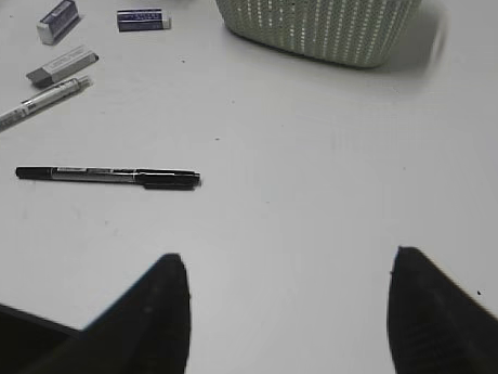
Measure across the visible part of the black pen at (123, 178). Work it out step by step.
True size ≈ 13.6 cm
Endpoints: (17, 176), (200, 180)
Apparent size = √((200 − 17)² + (180 − 176)²) = 183 px
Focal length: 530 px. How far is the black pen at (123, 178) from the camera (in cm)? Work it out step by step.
Distance from the camera = focal length × true size / apparent size = 530 × 13.6 / 183 = 39.4 cm
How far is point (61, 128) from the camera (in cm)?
43.8
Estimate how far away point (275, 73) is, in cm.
49.9
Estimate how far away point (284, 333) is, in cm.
34.7
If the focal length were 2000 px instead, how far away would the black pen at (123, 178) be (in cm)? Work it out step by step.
Distance from the camera = focal length × true size / apparent size = 2000 × 13.6 / 183 = 148.6 cm
